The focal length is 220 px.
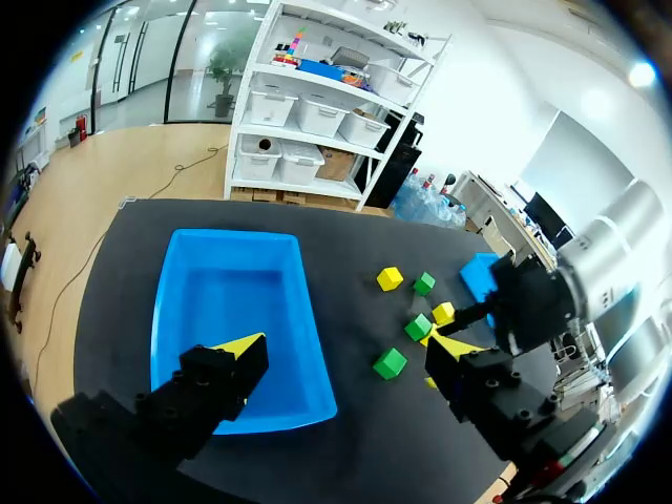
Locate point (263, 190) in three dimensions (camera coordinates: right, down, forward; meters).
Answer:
(-0.631, -0.501, 1.541)

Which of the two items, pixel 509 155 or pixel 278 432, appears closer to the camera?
pixel 278 432

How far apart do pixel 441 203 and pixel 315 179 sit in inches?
43.25

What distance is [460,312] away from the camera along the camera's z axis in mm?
280

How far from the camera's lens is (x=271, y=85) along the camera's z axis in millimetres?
1218

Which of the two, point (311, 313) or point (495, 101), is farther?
point (495, 101)

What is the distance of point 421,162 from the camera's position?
2283 mm

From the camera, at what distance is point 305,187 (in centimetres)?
157.1

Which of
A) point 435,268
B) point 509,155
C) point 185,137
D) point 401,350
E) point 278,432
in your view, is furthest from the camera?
point 509,155

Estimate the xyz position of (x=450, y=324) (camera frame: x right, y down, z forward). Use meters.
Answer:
(0.150, 0.098, 0.282)

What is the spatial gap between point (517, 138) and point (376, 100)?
259.8 cm

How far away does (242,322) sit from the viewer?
0.25 meters

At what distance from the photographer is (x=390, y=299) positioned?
1.256ft

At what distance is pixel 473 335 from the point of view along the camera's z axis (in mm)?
404

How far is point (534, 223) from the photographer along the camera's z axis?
2.05 m

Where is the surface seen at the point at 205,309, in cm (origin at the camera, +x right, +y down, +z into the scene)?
(-18.2, 6.8, 23.8)

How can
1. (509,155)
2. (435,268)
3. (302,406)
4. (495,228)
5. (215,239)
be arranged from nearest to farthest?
(302,406), (215,239), (435,268), (495,228), (509,155)

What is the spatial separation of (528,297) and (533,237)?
2376 mm

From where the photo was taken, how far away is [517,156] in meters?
2.42

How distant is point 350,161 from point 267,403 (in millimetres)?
1739

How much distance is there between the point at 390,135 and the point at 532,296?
1.70 meters

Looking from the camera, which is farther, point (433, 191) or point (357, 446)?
point (433, 191)

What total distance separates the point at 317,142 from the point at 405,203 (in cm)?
102.1
